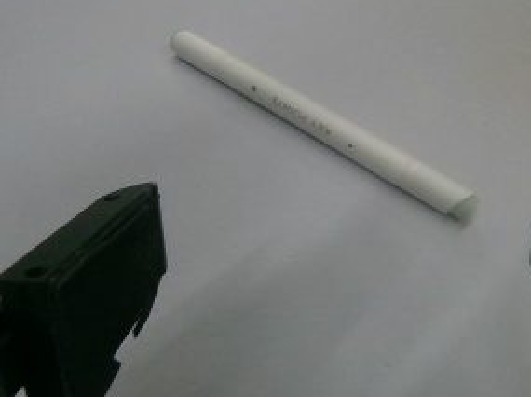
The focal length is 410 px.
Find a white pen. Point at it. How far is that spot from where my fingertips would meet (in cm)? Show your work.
Where the fingertips would meet: pixel (340, 200), depth: about 11.4 cm
White pen: pixel (321, 127), depth: about 16.0 cm
Forward = object depth - fingertip depth = 16.0 - 11.4 = 4.6 cm
Right of the fingertips: about -0.4 cm
Down from the fingertips: about -2.6 cm
Total distance = sqrt(forward^2 + right^2 + down^2) = sqrt(4.6^2 + (-0.4)^2 + (-2.6)^2) = 5.3 cm
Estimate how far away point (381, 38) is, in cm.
21.4
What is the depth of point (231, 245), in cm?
13.7
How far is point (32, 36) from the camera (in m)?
0.184
